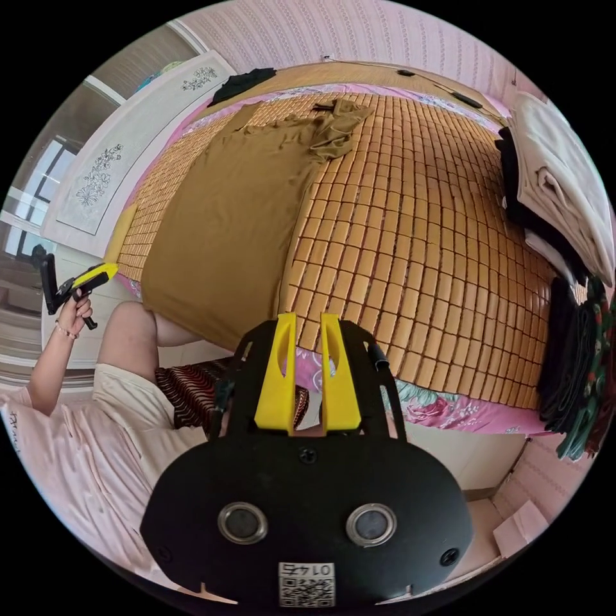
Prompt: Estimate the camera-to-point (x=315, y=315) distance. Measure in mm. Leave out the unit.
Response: 279

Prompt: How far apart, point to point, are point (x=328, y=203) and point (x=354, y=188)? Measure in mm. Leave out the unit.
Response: 60

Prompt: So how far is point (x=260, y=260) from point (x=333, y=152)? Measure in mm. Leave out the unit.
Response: 289

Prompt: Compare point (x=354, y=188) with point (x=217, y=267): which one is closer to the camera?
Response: point (x=354, y=188)

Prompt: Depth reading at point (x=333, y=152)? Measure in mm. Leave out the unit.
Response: 296

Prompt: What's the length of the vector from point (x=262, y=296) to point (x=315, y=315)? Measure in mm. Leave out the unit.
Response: 101

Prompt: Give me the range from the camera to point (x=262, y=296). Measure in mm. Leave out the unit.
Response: 307

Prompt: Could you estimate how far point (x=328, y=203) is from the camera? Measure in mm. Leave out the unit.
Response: 295

